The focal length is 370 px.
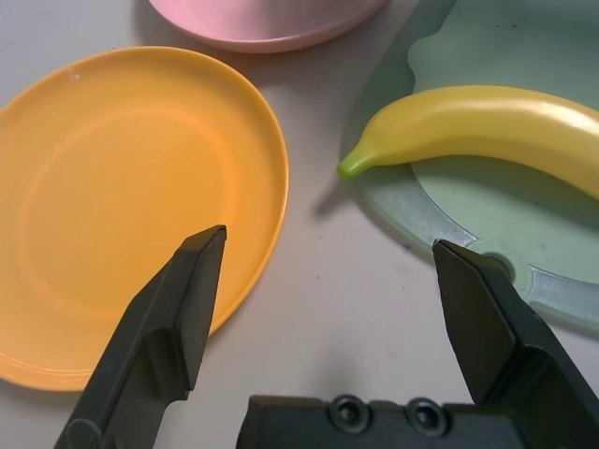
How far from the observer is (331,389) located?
0.18 m

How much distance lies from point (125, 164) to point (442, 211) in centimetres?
19.5

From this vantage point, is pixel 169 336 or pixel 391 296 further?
pixel 391 296

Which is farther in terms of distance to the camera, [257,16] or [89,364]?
[257,16]

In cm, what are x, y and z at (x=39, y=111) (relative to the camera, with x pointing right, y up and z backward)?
(-17.5, 7.7, -24.6)

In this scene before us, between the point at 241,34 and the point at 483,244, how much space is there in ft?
0.70

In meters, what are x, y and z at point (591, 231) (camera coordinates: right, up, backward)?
(0.149, -0.002, -0.186)

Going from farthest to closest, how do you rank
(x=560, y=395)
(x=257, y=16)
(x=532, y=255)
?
1. (x=257, y=16)
2. (x=532, y=255)
3. (x=560, y=395)

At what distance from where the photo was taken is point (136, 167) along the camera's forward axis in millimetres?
234

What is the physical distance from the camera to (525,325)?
0.08 meters

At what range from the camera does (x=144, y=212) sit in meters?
0.22

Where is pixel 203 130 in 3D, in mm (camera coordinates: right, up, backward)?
(-62, 62, -238)

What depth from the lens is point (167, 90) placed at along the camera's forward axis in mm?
248

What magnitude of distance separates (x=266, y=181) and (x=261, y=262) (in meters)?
0.05

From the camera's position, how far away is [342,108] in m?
0.24

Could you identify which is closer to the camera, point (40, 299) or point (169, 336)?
point (169, 336)

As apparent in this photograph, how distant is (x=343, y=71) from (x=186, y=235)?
14.9 centimetres

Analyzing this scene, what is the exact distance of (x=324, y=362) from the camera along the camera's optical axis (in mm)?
187

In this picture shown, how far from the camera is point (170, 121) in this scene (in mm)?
244

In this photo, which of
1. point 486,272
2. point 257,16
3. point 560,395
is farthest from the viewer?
point 257,16

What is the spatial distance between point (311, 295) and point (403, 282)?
4.9 centimetres

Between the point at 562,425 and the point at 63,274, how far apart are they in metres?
0.24

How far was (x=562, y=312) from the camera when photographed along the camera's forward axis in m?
0.18
